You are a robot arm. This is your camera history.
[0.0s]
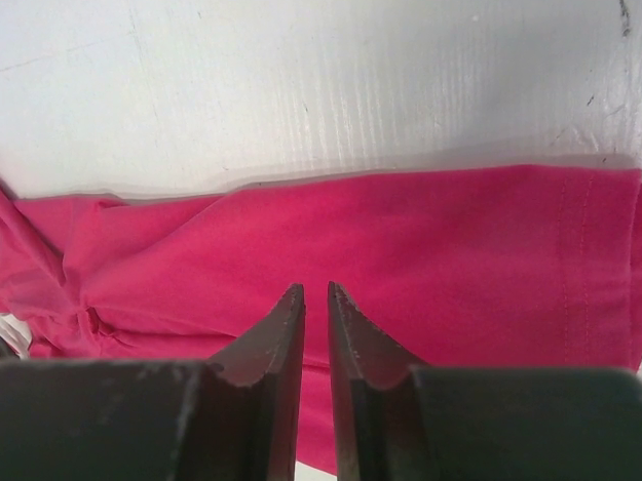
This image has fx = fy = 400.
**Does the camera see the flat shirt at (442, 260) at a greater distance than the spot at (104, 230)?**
nope

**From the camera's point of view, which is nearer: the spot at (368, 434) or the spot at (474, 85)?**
the spot at (368, 434)

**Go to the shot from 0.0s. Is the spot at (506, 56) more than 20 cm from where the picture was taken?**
nope

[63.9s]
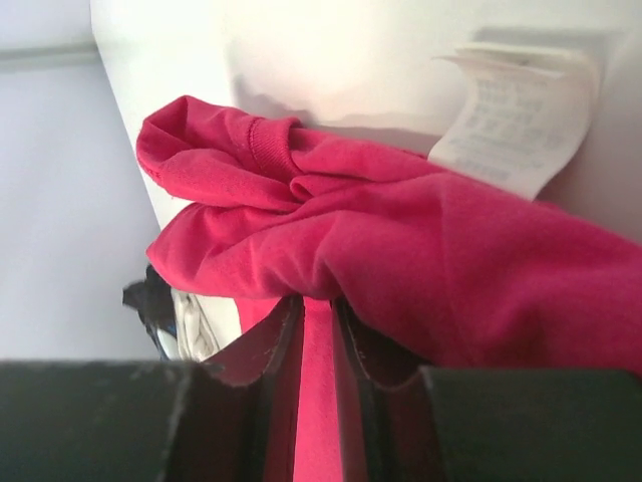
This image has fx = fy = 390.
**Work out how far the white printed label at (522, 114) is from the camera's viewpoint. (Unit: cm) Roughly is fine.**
9 cm

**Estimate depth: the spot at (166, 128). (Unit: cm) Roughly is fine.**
18 cm

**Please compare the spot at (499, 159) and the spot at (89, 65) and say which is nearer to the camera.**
the spot at (499, 159)

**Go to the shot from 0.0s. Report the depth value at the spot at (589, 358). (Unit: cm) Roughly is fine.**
16 cm

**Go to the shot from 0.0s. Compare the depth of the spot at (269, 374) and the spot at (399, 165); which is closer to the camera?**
the spot at (269, 374)

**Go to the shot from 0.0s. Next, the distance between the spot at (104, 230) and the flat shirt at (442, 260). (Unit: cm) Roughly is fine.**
25 cm

